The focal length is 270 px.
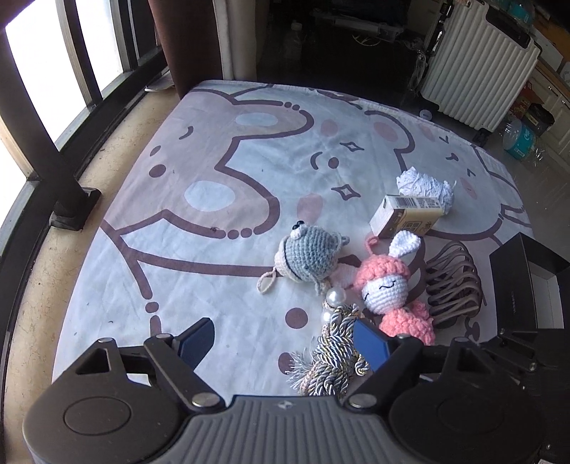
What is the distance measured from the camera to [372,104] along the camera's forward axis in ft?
1.371

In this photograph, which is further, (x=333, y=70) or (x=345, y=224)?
(x=333, y=70)

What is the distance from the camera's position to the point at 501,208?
363 mm

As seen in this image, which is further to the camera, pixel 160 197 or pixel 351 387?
pixel 160 197

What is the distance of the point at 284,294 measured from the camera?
258mm

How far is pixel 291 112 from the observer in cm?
39.1

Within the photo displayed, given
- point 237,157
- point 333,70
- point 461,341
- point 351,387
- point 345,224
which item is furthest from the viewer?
point 333,70

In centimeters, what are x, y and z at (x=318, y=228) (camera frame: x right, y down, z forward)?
(3.2, -2.9, 24.2)

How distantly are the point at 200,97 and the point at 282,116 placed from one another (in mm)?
165

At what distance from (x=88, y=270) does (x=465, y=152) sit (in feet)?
2.174

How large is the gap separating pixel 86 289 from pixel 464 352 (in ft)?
1.109

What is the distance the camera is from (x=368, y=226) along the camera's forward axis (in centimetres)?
30.2

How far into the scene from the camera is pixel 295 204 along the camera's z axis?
0.986 ft

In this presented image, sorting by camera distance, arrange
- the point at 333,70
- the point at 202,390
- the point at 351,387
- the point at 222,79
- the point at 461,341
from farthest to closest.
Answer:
1. the point at 333,70
2. the point at 222,79
3. the point at 351,387
4. the point at 461,341
5. the point at 202,390

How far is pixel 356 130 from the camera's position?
0.388m

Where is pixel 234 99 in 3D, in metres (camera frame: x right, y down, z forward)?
(-0.085, -0.281, 0.396)

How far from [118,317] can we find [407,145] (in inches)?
19.24

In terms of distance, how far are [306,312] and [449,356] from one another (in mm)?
180

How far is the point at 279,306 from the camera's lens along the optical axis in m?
0.252

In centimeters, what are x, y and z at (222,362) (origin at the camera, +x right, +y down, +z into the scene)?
(-5.6, 9.3, 22.5)

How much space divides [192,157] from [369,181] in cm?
24.4

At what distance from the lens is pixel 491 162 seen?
1.384 ft

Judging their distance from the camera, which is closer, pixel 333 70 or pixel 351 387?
pixel 351 387
